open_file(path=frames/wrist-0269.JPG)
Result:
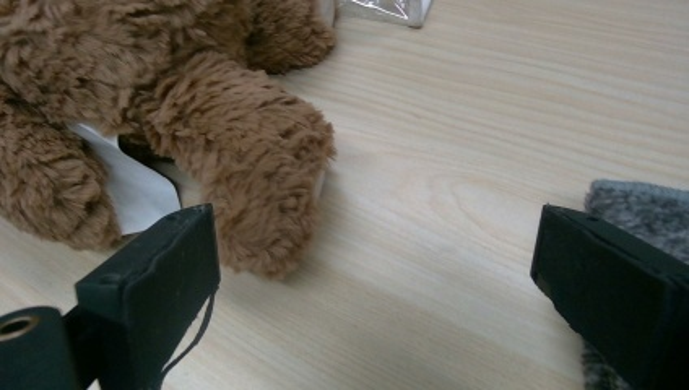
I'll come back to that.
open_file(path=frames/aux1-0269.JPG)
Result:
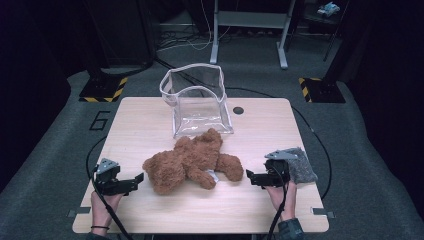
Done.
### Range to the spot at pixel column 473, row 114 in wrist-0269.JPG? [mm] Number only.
222

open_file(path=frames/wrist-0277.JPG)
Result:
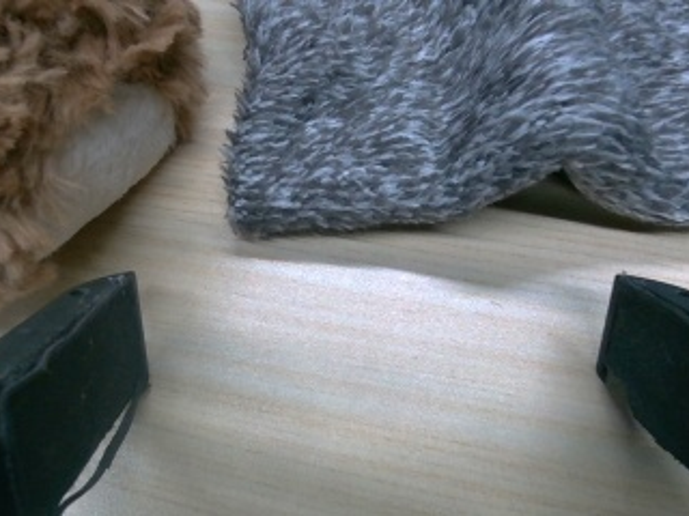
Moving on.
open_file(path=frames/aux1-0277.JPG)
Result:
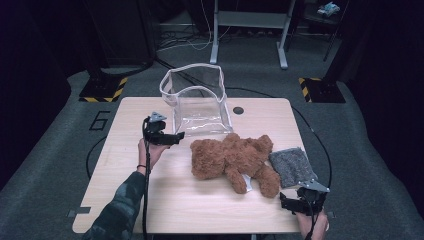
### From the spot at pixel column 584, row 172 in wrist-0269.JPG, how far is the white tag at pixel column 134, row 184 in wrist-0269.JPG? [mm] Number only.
248

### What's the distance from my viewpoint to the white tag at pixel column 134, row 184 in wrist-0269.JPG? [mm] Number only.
192

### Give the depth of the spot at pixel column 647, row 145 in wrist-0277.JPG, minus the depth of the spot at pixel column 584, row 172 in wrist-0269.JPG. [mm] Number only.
-97

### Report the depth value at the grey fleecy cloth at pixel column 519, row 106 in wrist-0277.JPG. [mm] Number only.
90

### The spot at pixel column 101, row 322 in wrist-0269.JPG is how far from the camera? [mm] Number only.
58

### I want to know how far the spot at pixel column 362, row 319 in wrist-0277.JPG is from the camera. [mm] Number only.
105

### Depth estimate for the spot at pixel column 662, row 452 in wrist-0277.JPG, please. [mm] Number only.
91

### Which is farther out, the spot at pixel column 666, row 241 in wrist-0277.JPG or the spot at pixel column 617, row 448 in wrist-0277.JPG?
spot at pixel column 666, row 241 in wrist-0277.JPG

